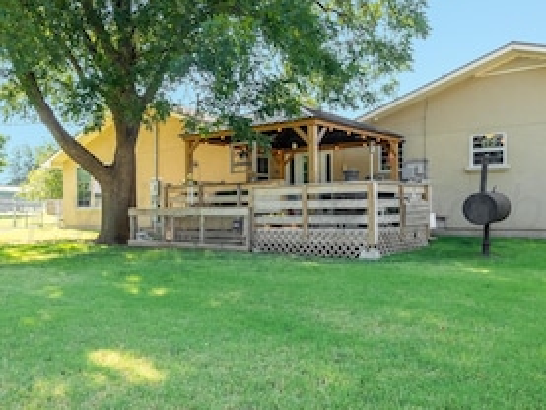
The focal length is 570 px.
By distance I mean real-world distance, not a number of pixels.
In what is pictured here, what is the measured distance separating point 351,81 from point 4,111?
8.83m

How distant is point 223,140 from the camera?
13909mm

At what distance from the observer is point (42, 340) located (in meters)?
4.29

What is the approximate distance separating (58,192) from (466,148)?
86.5 feet

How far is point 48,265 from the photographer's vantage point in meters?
9.14

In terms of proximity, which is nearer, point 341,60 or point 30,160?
point 341,60

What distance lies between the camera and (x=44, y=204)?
32929 mm

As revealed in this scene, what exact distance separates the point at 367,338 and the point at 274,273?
375 cm

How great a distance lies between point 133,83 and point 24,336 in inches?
311

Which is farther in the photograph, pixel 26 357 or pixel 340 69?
pixel 340 69

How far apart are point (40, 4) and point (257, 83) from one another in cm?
409

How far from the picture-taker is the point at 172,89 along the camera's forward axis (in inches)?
441

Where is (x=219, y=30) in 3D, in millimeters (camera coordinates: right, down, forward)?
(-868, -2732, 8898)

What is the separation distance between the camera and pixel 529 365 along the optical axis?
3.86 meters

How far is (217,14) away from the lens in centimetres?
980

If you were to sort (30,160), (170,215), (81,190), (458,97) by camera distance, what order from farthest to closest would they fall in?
(30,160), (81,190), (458,97), (170,215)

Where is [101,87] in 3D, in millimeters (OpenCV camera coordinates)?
(-3255, -2205, 10452)

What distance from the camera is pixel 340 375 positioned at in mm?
3597

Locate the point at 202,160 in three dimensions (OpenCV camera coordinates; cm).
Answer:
(-222, -135, 1715)

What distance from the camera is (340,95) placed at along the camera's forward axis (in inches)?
489

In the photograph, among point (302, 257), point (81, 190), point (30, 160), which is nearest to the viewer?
point (302, 257)

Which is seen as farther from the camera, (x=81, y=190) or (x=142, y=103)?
(x=81, y=190)

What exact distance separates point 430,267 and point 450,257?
1603mm
